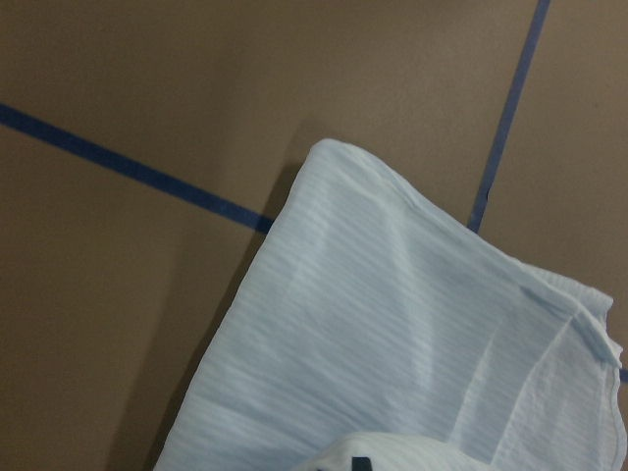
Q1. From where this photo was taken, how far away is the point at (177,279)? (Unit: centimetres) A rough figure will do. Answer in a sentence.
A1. From the viewpoint of this photo, the point at (177,279) is 26 centimetres away.

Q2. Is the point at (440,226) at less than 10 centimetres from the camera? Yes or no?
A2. No.

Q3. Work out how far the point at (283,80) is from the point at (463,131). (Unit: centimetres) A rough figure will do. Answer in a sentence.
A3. The Euclidean distance from the point at (283,80) to the point at (463,131) measures 13 centimetres.

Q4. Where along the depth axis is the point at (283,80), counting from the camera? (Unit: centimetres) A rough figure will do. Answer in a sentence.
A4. From the viewpoint of this photo, the point at (283,80) is 29 centimetres away.

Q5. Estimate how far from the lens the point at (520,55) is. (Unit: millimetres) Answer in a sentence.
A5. From where the picture was taken, the point at (520,55) is about 339 millimetres away.

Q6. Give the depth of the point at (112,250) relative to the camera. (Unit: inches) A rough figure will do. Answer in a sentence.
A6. From where the picture was taken, the point at (112,250) is about 10 inches away.

